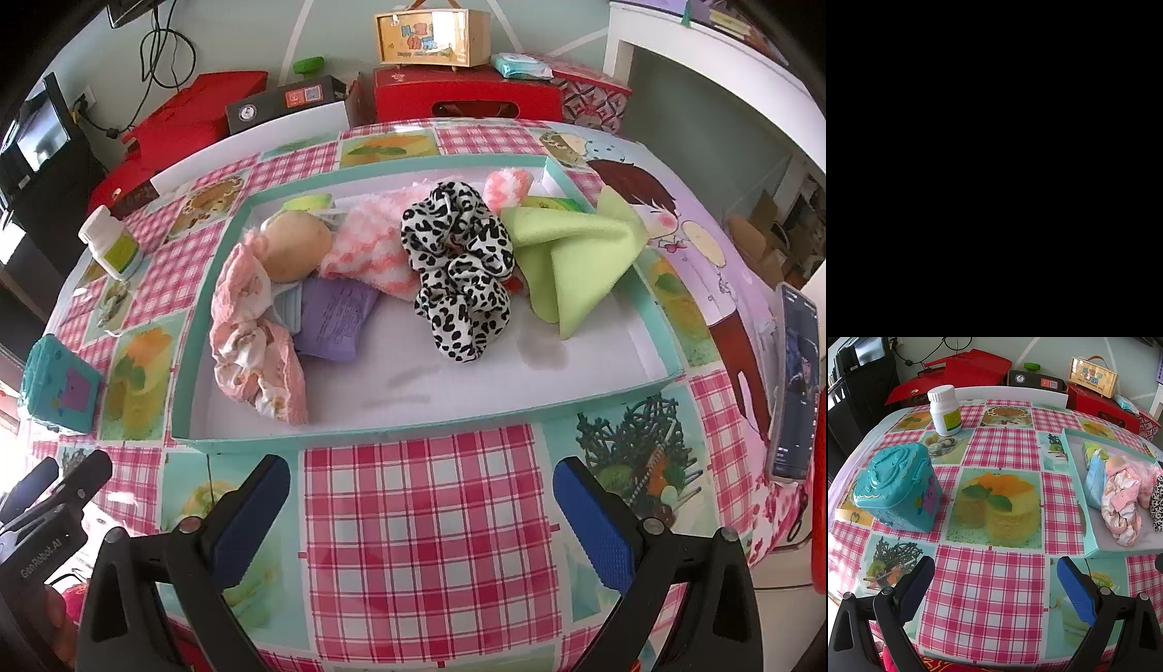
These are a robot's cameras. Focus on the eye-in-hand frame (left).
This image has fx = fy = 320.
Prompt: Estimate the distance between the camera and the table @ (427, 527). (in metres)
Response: About 0.14 m.

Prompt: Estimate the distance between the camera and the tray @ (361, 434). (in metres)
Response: About 0.14 m.

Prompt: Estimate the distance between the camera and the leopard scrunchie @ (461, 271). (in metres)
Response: About 0.16 m.

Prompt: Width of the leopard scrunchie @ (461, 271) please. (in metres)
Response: About 0.05 m, judging by the image.

